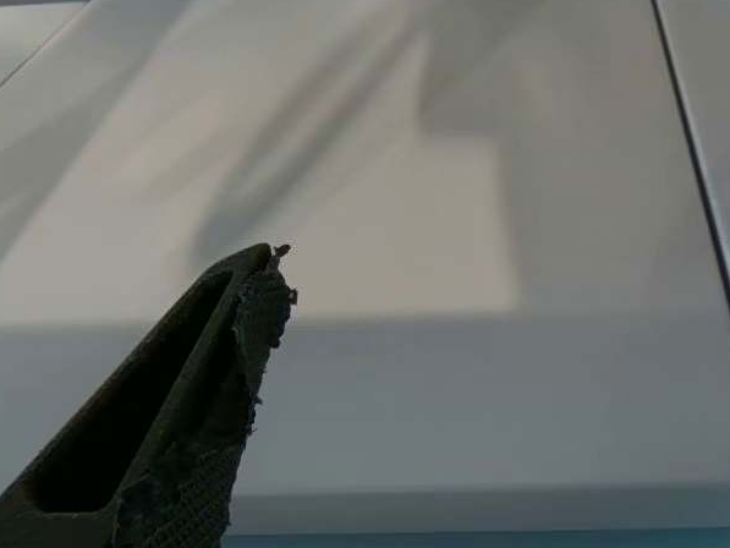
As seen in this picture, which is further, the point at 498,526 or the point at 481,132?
the point at 481,132

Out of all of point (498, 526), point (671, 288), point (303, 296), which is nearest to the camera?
point (498, 526)

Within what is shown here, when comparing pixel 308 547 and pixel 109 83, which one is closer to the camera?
pixel 308 547

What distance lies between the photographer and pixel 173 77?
14.45 inches

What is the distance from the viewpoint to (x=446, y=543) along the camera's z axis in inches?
7.51

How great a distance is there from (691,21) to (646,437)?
23.5 centimetres

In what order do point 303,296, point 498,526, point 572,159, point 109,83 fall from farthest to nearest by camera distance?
1. point 109,83
2. point 572,159
3. point 303,296
4. point 498,526

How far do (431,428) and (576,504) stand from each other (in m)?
0.041

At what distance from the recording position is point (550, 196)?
26.1 centimetres

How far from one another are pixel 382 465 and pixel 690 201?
13.6 centimetres

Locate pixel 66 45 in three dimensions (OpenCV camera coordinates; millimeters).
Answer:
(-139, -108, 408)

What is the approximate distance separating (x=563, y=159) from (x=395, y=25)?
0.138m

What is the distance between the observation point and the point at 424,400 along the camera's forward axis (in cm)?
20.5

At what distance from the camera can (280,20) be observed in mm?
398

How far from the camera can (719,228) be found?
0.234 meters

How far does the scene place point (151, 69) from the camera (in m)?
0.376

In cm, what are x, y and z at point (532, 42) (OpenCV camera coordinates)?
(7.5, -10.3, 34.6)

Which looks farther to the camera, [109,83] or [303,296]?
[109,83]

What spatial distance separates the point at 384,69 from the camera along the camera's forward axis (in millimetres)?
347

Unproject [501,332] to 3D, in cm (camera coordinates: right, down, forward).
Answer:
(3.9, 1.7, 21.9)

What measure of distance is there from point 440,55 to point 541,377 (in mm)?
189

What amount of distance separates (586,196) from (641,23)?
13.5 cm

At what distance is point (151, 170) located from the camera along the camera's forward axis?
31.1cm
